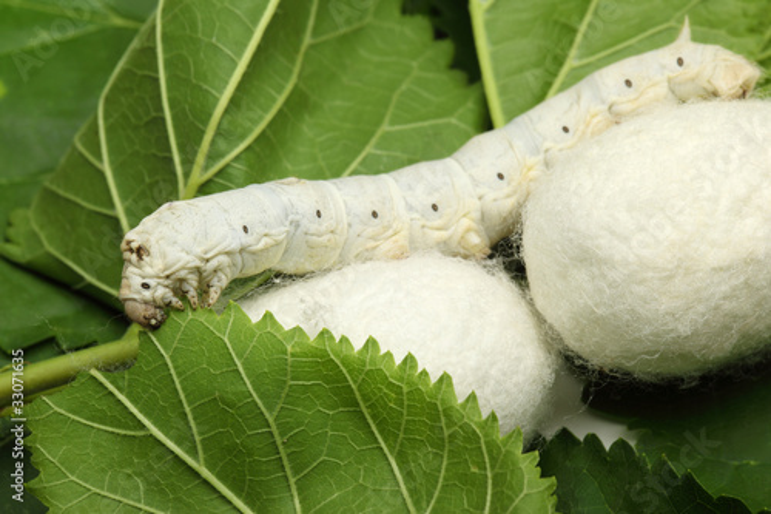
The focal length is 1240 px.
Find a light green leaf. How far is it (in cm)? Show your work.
Pixel: (273, 429)
Edge pixels: (28, 415), (532, 457)
Size in the image = √((532 - 28)² + (457 - 415)²) = 506 px
Actual size ≈ 4.8 cm
Distance from the camera = focal length × actual size / size in the image = 1240 × 4.8 / 506 = 11.8 cm
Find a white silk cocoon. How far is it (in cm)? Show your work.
Pixel: (434, 326)
Edge pixels: (239, 301), (554, 369)
Size in the image = √((554 - 239)² + (369 - 301)²) = 322 px
Actual size ≈ 3.3 cm
Distance from the camera = focal length × actual size / size in the image = 1240 × 3.3 / 322 = 12.7 cm
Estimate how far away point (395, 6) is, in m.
0.160
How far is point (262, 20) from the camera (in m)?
0.146
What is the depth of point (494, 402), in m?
0.125
